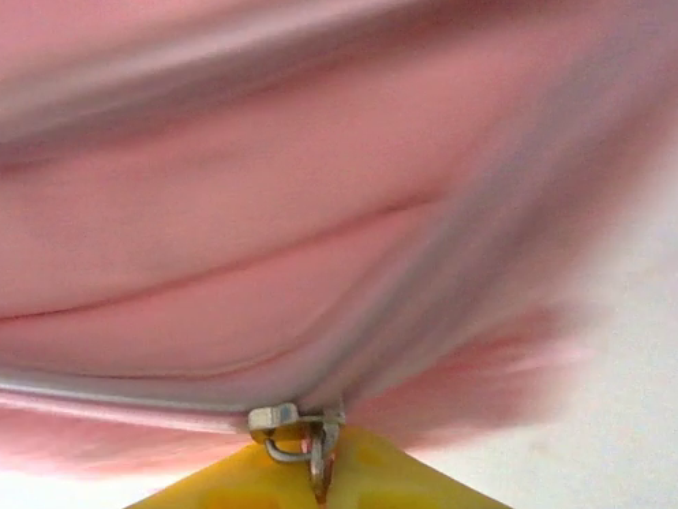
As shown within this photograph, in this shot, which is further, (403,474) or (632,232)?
(632,232)

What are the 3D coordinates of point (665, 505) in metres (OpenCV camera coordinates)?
(0.097, 0.075, 0.161)

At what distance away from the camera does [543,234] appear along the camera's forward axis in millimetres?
152

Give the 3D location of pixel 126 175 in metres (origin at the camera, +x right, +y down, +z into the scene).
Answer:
(-0.062, -0.023, 0.153)

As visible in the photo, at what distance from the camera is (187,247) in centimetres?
15.5

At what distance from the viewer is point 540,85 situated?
0.470 ft

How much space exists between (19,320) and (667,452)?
0.200 m

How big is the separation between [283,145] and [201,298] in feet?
0.165

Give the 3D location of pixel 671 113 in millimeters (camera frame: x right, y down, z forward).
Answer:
(90, -38, 149)

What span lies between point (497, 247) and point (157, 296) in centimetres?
9.9

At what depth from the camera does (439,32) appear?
143 mm

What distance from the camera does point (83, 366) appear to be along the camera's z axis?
0.153 m

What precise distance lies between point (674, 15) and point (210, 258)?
0.139m

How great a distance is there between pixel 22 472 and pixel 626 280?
0.675ft

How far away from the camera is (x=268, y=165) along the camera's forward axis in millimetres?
151

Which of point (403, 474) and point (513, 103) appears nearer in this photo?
point (403, 474)

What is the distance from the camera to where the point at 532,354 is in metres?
0.160

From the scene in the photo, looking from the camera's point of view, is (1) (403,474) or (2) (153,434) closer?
(1) (403,474)

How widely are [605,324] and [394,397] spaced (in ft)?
0.214

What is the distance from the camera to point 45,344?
6.12 inches

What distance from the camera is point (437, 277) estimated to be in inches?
5.79
